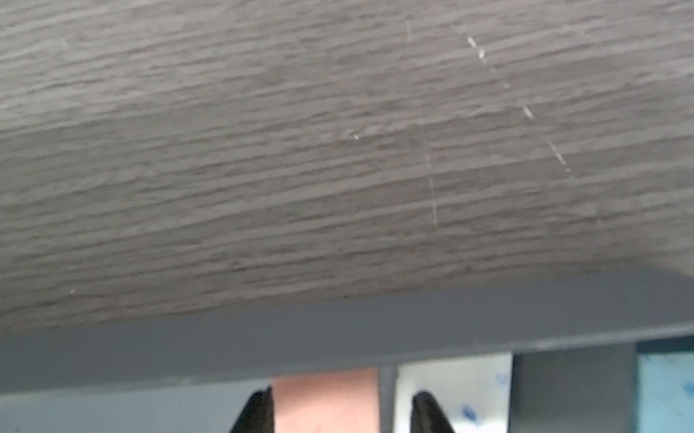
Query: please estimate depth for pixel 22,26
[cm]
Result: 10.6
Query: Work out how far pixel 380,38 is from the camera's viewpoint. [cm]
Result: 10.1
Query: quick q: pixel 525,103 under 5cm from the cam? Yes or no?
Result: No
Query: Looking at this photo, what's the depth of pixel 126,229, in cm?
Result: 11.6
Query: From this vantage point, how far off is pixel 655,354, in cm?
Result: 9.9
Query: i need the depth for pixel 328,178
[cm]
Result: 10.9
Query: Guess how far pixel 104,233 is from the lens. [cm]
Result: 11.6
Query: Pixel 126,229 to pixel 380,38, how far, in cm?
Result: 7.6
